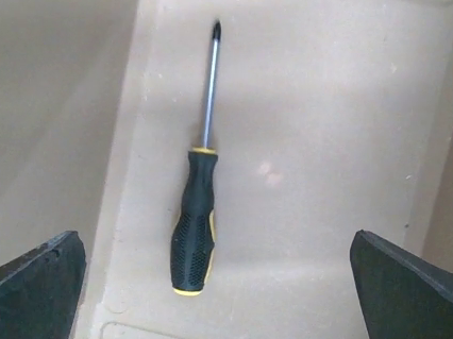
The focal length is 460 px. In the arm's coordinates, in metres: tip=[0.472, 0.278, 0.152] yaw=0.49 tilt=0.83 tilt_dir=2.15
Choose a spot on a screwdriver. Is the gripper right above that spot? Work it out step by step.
Screwdriver: pixel (197, 214)
Going straight down, the gripper lands at: (241, 202)
Offset right in the picture ≈ -0.025 m
Offset up in the picture ≈ -0.006 m
Picture right, in the arm's axes = (cos(yaw), sin(yaw)) = (cos(0.49), sin(0.49)) = (0.882, 0.471)
Picture up, in the arm's axes = (-sin(yaw), cos(yaw)) = (-0.471, 0.882)
Move = offset right × picture right + offset up × picture up = -0.025 × (0.882, 0.471) + (-0.006) × (-0.471, 0.882) = (-0.019, -0.017) m
New position = tip + move = (0.472, 0.278) + (-0.019, -0.017) = (0.453, 0.261) m
Length of the move = √((-0.019)² + (-0.017)²) = 0.025 m
Lined up (within 0.02 m)? 0.025 ≥ 0.02, so no
